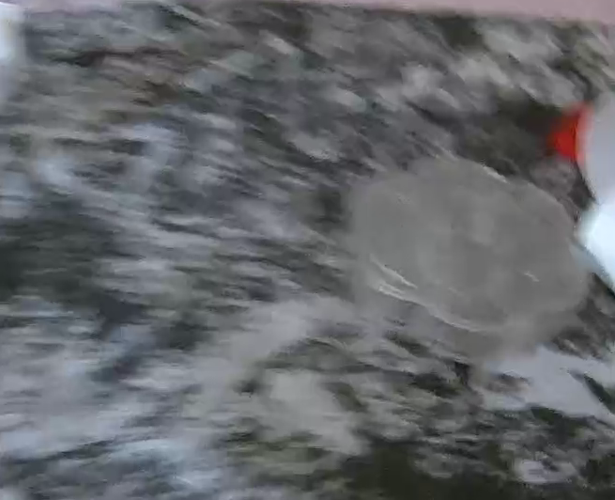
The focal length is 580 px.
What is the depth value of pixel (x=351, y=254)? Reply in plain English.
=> Pixel (x=351, y=254) sits about 0.286 m away.
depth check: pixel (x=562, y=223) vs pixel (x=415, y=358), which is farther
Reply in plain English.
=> Pixel (x=562, y=223) is the farther one.
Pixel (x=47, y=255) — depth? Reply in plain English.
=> Somewhere near 0.277 m.
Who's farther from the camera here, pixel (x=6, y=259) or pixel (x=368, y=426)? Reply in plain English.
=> Pixel (x=6, y=259) is the more distant one.
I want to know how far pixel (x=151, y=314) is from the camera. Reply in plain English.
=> Its depth is about 0.255 m.
